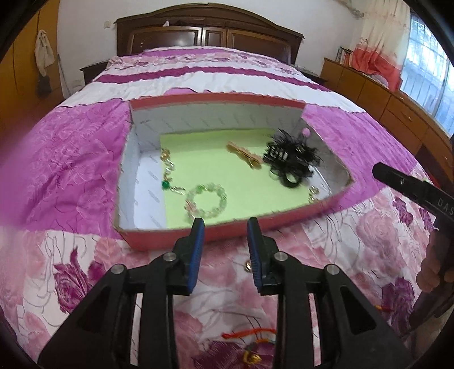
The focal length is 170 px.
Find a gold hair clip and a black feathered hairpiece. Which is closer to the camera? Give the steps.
Gold hair clip: pixel (243, 155), depth ≈ 25.7 cm
Black feathered hairpiece: pixel (292, 159), depth ≈ 22.3 cm
Depths: 22.3 < 25.7
Closer to the camera: black feathered hairpiece
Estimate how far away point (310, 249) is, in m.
0.170
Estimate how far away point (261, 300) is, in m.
0.129
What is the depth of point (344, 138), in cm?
36.2
